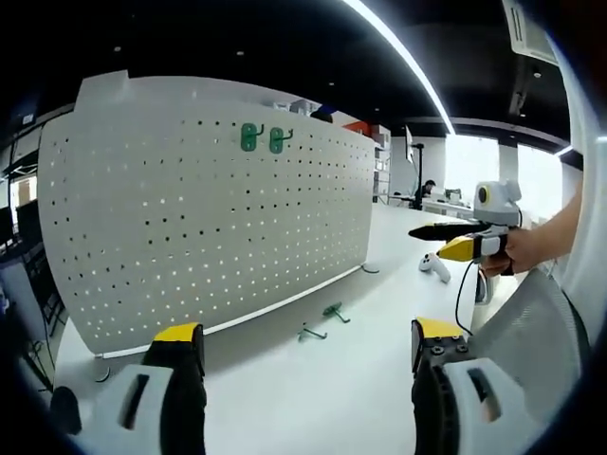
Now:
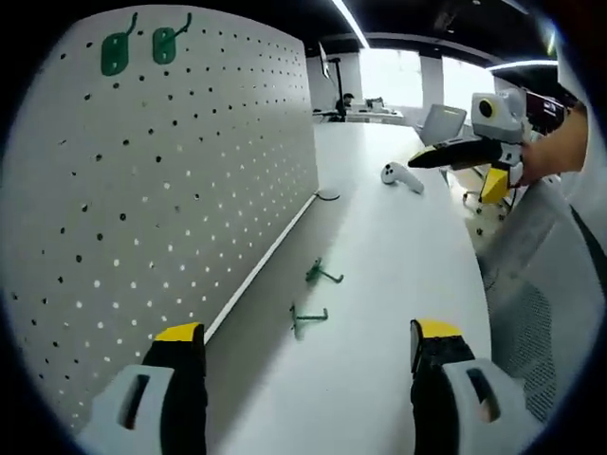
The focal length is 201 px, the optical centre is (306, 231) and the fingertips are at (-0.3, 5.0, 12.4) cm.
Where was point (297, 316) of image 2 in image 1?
[305, 329]
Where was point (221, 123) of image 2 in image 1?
[301, 198]
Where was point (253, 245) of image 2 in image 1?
[289, 284]
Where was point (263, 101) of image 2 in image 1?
[333, 188]
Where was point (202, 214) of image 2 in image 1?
[261, 250]
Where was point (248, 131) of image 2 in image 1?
[318, 206]
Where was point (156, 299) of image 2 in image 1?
[198, 285]
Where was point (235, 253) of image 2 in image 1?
[274, 283]
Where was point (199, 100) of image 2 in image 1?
[291, 180]
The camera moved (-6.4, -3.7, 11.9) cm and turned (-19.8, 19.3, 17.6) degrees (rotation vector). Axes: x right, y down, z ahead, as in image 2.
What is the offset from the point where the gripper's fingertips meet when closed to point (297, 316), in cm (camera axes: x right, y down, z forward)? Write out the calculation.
Same point in image 1: (305, 329)
Lens distortion: too large to triangulate
Estimated depth ≈ 22.2 cm
Right of the camera ≈ -1.0 cm
Down from the camera ≈ 10.0 cm
From the fingertips = (right, down, depth) − fingertips = (-1.0, 10.0, 22.2) − (-0.3, 5.0, 12.4) = (-0.7, 5.0, 9.8) cm
Is that point where the fingertips would close? no
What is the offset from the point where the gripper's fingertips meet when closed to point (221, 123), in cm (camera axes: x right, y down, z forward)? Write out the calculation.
Same point in image 1: (301, 198)
Lens distortion: too large to triangulate
Estimated depth ≈ 18.2 cm
Right of the camera ≈ -9.2 cm
Down from the camera ≈ -11.7 cm
From the fingertips = (right, down, depth) − fingertips = (-9.2, -11.7, 18.2) − (-0.3, 5.0, 12.4) = (-8.9, -16.7, 5.8) cm
Is that point where the fingertips would close? no
